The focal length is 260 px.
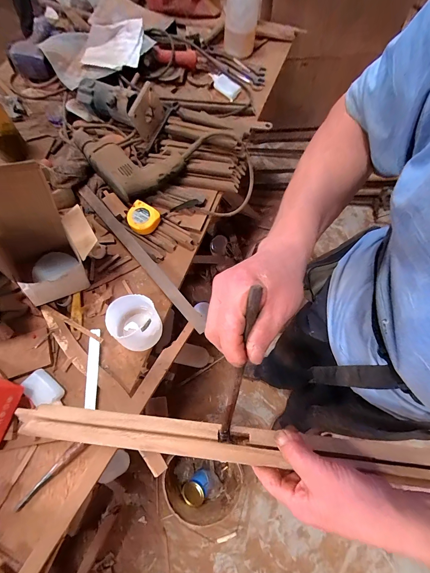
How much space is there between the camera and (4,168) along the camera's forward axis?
393 mm

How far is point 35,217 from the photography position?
478 millimetres

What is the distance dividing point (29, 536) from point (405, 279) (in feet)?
2.126

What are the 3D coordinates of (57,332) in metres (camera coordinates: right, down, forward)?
(-0.321, 0.100, 0.508)

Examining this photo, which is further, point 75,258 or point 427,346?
point 75,258

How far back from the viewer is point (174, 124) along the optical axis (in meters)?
0.732

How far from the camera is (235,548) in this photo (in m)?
0.895

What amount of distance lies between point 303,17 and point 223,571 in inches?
91.42

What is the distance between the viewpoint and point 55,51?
2.496 ft

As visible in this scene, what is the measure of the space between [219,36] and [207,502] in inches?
61.16

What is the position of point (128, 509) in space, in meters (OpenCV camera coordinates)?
(-0.343, 0.887, 0.910)

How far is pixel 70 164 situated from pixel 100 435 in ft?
1.904

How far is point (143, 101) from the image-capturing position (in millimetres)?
646

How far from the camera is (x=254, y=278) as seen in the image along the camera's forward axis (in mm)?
225

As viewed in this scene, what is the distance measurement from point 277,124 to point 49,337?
5.358ft

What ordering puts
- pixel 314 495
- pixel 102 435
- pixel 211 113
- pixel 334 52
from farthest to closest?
1. pixel 334 52
2. pixel 211 113
3. pixel 102 435
4. pixel 314 495

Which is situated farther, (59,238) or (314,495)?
(59,238)

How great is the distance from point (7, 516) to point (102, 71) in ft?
3.368

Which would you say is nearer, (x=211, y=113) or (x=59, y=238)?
(x=59, y=238)

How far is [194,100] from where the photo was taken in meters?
0.828

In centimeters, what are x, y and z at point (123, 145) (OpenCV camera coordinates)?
(-22.8, -33.1, 68.0)

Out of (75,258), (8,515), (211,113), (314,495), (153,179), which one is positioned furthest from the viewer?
(211,113)

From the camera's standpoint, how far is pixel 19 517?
37.9 centimetres
